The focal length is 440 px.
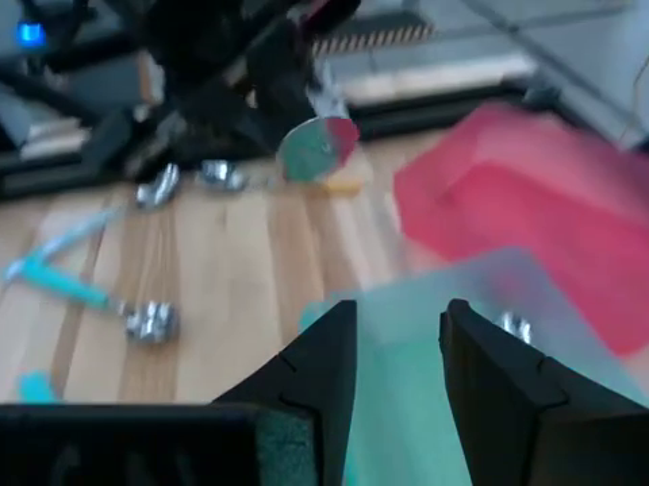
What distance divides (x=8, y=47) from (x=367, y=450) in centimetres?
79.7

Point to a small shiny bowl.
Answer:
[511, 324]

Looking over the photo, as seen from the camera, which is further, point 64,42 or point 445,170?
point 64,42

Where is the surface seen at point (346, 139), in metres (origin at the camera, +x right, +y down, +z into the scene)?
(0.013, -0.058, 0.245)

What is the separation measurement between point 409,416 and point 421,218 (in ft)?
0.608

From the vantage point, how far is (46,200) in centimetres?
55.0

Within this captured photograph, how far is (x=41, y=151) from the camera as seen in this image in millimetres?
593

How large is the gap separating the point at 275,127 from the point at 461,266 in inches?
7.60

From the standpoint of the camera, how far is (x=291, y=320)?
392mm

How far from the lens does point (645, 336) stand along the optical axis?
30.5cm

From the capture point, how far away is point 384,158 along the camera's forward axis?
549 millimetres

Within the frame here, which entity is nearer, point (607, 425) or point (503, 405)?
point (607, 425)

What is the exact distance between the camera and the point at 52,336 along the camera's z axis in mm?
407

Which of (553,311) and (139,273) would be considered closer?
(553,311)

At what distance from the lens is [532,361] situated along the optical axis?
0.230 feet

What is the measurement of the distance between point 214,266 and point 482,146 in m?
0.336

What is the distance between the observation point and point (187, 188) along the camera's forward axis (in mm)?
543

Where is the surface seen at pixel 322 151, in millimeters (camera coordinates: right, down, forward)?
(-1, -50, 240)
